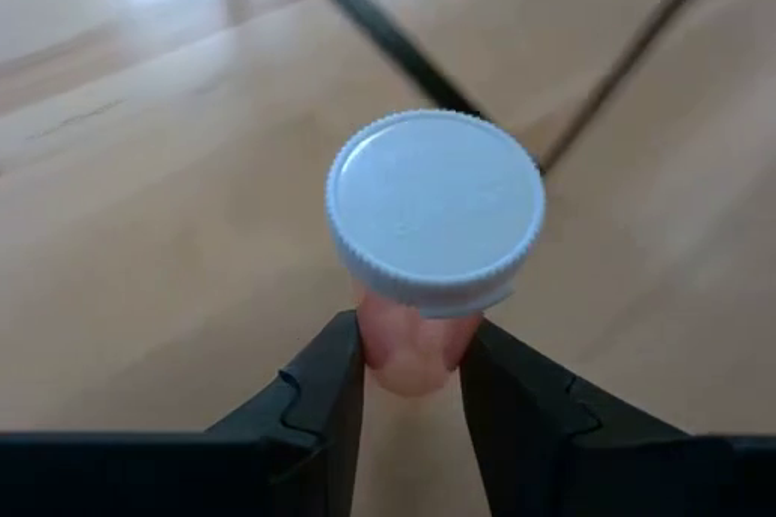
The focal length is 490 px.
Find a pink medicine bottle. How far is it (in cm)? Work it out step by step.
Pixel: (433, 188)
Opposite edges: (349, 270), (542, 217)
Size in pixels = sqrt((542 - 349)^2 + (270 - 217)^2) = 200 px
Physical size: about 2.3 cm
Distance = focal length * physical size / size in pixels = 490 * 2.3 / 200 = 5.6 cm
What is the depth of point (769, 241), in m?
0.156
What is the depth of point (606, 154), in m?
0.162
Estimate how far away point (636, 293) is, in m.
0.141
